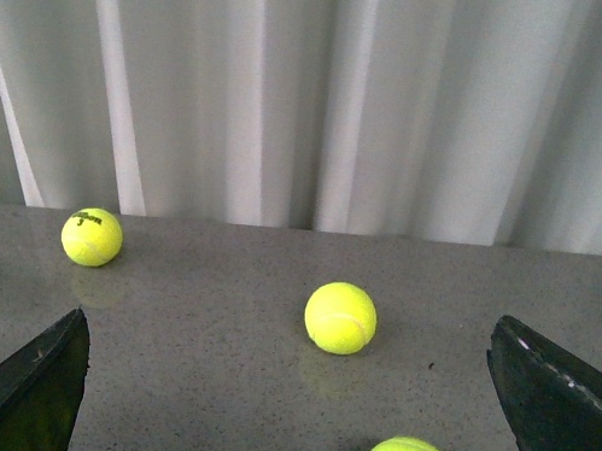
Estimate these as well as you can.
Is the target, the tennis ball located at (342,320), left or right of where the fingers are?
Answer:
Confirmed: right.
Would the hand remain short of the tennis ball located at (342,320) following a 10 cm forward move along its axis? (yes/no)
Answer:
yes
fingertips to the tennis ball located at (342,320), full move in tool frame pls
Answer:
Move 8.3 cm to the right, 23.3 cm down and 26.0 cm forward.
